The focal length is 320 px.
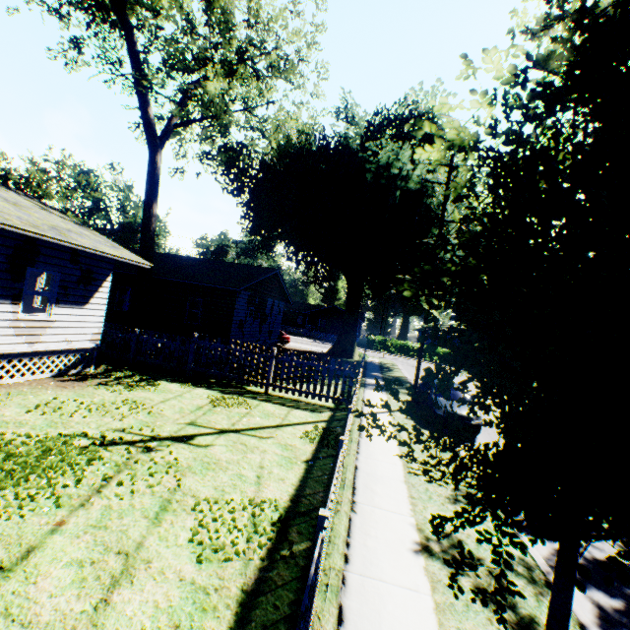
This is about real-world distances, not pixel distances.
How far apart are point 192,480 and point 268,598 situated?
2870 millimetres

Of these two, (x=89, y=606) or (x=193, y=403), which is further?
(x=193, y=403)

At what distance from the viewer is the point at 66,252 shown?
34.7 ft

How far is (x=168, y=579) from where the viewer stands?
12.8ft

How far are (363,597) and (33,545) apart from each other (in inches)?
169

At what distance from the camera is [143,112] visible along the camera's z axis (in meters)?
16.3

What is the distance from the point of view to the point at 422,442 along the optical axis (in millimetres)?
2879

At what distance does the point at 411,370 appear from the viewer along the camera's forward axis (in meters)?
31.2

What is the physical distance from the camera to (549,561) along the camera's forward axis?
17.9ft

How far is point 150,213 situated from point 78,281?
6.80m

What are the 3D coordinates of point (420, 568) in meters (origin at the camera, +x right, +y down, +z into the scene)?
(1.56, 3.74, 4.65)

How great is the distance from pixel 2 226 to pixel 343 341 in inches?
1084

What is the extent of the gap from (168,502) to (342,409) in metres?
8.46

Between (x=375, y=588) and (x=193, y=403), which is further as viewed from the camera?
(x=193, y=403)

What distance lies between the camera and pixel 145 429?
7996mm

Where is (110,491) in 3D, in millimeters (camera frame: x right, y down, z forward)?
(-3485, 3015, 5375)

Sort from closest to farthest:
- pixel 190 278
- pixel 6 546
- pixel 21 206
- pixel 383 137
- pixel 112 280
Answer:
pixel 6 546, pixel 21 206, pixel 190 278, pixel 112 280, pixel 383 137

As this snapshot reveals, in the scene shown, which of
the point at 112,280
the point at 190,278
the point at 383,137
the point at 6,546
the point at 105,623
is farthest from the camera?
the point at 383,137

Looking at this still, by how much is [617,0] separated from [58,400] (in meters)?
12.6

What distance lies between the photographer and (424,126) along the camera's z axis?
12.7ft

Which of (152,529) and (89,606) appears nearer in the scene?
(89,606)

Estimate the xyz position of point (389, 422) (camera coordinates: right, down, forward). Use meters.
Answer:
(0.71, 1.03, 3.01)

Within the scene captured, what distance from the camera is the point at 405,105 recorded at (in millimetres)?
30484
